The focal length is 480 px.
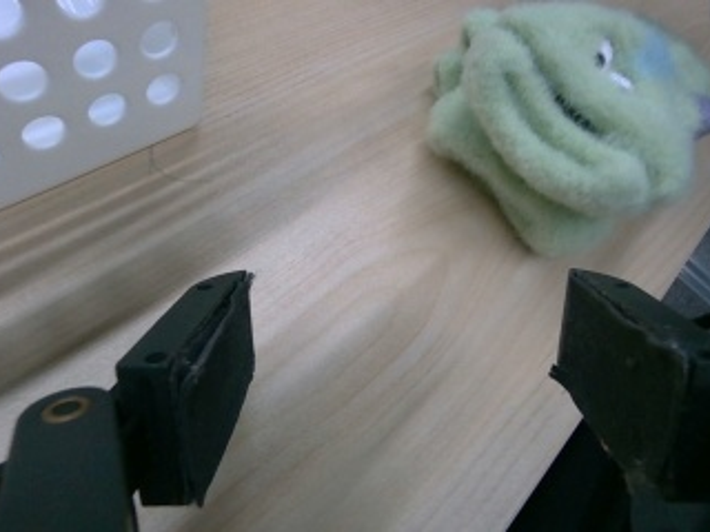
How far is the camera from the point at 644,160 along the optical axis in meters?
0.135

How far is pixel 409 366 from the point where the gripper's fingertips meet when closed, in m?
0.026

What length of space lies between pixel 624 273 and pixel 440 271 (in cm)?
7.2

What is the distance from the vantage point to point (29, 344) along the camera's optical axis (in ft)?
0.362

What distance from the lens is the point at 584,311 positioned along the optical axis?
0.264 feet

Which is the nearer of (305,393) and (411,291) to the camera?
(305,393)

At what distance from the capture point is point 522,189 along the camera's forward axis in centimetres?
15.1

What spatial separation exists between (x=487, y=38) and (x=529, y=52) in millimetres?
13

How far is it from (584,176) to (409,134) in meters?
0.064

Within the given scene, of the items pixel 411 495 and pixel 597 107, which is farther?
pixel 597 107

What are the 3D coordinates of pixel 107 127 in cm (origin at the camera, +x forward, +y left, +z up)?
(12.4, 6.3, 3.5)

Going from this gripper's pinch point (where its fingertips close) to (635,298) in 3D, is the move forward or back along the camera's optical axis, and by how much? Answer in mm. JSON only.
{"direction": "back", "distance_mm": 38}

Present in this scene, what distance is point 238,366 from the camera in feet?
0.290

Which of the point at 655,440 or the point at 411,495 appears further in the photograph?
the point at 411,495

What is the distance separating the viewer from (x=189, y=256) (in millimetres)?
130

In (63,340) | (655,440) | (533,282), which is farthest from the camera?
(533,282)

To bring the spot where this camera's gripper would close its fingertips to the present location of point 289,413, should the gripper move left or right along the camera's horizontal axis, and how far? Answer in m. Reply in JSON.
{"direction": "left", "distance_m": 0.029}

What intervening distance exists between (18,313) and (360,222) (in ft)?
0.297

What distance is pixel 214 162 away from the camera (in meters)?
0.146

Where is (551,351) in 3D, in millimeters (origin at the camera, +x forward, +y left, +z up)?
(144, -60, -26)

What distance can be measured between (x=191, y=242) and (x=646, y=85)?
5.63 inches

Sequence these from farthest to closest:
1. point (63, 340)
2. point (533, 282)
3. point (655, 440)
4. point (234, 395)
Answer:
1. point (533, 282)
2. point (63, 340)
3. point (234, 395)
4. point (655, 440)

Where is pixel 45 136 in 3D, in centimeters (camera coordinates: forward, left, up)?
(11.3, 7.1, 3.0)

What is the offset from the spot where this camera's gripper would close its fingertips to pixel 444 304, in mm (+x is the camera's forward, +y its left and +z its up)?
(29, -13, -4)

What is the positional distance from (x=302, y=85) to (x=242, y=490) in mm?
131

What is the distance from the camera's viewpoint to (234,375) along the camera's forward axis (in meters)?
0.086

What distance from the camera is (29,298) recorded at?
0.115 metres
